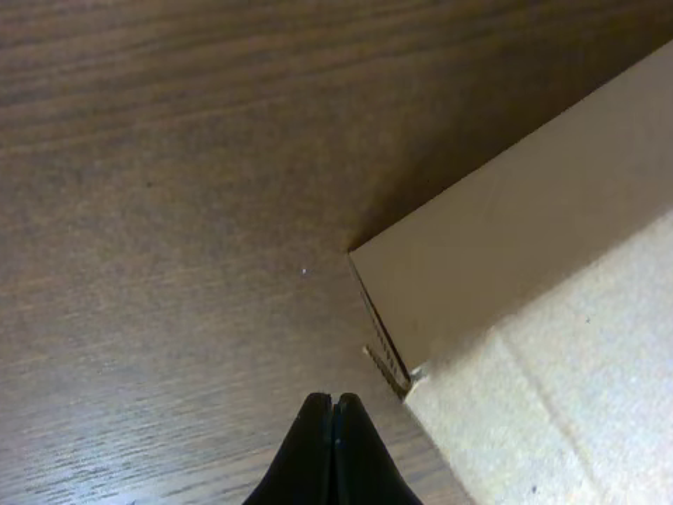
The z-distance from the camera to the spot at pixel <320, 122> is 17 centimetres.
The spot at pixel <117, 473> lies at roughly 19 centimetres from the camera.
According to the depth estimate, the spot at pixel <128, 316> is 18 centimetres from the camera.
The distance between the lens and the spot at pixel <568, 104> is 17 centimetres.
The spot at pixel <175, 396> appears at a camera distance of 18 centimetres.
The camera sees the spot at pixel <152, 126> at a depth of 16 centimetres.
